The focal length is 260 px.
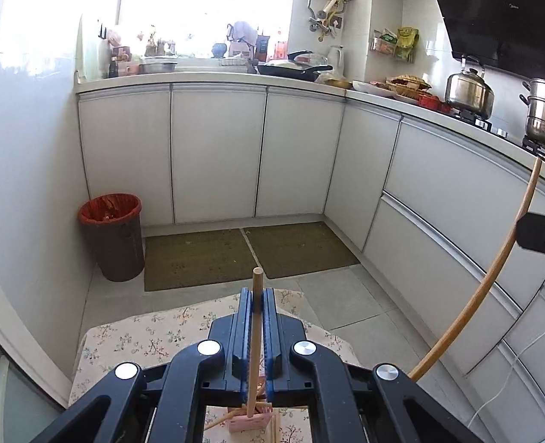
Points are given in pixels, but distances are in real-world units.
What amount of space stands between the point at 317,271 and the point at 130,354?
89.0 centimetres

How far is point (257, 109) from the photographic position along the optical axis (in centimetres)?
107.1

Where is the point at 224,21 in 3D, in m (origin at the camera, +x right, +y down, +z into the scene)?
(-0.284, -1.271, 1.298)

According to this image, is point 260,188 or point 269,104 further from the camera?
point 260,188

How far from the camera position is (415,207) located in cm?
86.8

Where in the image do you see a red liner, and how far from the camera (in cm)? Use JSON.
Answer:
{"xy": [109, 209], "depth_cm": 96.3}

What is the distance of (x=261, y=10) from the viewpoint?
4.352 feet

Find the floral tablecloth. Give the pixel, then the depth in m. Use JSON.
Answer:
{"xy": [156, 333], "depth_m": 0.499}

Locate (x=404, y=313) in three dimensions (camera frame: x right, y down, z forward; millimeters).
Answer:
(565, 383, 974)

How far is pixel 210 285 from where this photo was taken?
101.8 centimetres

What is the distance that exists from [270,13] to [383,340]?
75.97 inches

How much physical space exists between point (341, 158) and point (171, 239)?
940mm

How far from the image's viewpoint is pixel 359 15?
124.0 cm

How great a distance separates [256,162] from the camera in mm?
1200

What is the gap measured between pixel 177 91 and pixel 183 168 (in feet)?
1.109

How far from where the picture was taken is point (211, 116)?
101.8cm

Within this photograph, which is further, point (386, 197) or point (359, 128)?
point (359, 128)

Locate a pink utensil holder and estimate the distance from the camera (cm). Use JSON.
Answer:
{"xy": [249, 421], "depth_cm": 32.1}

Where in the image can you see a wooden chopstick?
(256, 338)

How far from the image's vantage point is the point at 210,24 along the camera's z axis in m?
1.281

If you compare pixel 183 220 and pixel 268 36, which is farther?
pixel 268 36
